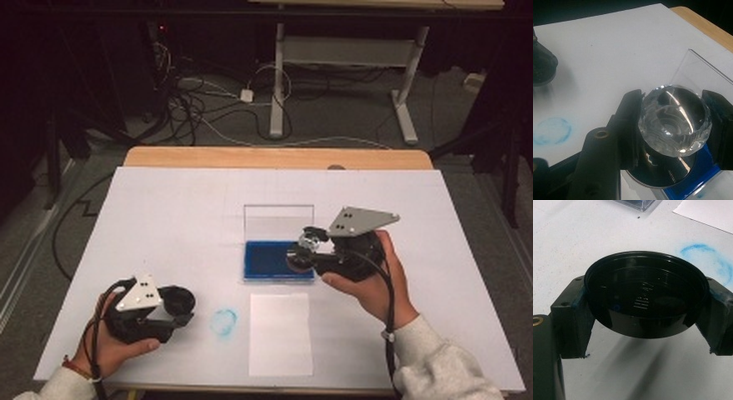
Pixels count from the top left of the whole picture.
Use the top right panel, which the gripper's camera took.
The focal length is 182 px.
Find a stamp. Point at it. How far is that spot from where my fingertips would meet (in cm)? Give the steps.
Where the fingertips would meet: pixel (671, 110), depth ≈ 11.2 cm
Stamp: pixel (675, 118), depth ≈ 8.8 cm
Ahead = object depth − fingertip depth = 8.8 − 11.2 = -2.4 cm
Right of the fingertips ≈ 0.0 cm
Down from the fingertips ≈ 0.3 cm
Straight-line distance = √(ahead² + right² + down²) = √((-2.4)² + 0.0² + 0.3²) = 2.4 cm
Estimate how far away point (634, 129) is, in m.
0.08
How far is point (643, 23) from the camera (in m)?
0.47
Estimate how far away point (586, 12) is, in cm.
55.0
